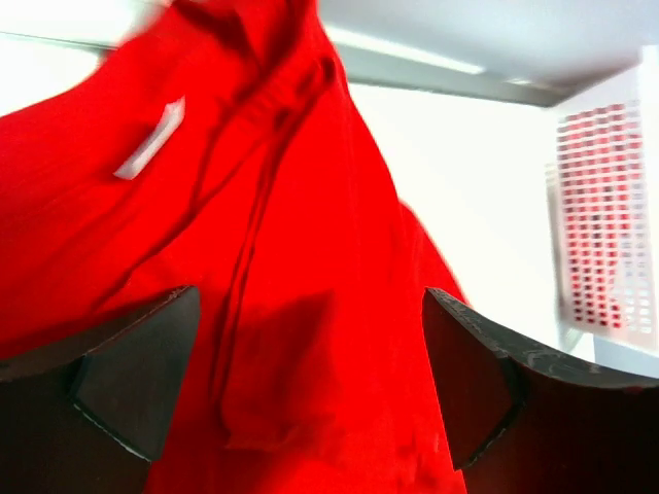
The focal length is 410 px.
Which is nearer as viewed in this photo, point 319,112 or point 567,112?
point 319,112

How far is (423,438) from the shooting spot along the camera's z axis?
22.4 centimetres

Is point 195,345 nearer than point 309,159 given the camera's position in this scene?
Yes

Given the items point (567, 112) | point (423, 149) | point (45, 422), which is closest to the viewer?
point (45, 422)

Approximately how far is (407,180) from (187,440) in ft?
0.645

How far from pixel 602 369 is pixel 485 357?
2.2 cm

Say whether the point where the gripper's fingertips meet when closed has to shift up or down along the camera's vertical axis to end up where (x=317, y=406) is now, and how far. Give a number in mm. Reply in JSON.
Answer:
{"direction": "down", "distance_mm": 49}

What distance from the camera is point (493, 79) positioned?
0.397 metres

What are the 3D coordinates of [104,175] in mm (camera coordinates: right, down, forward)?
(-73, -26, 136)

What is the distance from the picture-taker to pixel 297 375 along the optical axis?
6.69 inches

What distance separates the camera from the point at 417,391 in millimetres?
227

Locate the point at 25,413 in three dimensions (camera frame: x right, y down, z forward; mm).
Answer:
(-49, 27, 66)

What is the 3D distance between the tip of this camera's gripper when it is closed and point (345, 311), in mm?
38

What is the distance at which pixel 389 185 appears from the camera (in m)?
0.223

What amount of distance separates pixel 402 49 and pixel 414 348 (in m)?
0.204

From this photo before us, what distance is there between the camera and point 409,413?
0.221 metres

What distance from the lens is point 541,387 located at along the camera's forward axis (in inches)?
2.64

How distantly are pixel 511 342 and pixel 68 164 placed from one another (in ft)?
0.453

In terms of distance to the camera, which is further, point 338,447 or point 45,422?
point 338,447

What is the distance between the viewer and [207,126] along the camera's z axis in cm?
16.1

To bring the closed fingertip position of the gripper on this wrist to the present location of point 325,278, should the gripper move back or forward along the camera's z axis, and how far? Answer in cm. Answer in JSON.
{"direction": "forward", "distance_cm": 3.2}

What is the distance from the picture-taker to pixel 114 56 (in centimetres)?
14.0

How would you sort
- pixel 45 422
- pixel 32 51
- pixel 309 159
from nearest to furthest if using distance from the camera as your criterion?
pixel 45 422, pixel 32 51, pixel 309 159

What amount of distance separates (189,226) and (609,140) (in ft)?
1.508

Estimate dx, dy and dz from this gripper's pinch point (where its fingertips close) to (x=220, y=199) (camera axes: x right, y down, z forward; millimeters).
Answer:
(-35, -37, 11)

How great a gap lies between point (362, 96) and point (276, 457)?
194 millimetres

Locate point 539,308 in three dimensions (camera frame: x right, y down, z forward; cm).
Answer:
(24.2, 6.4, 44.6)
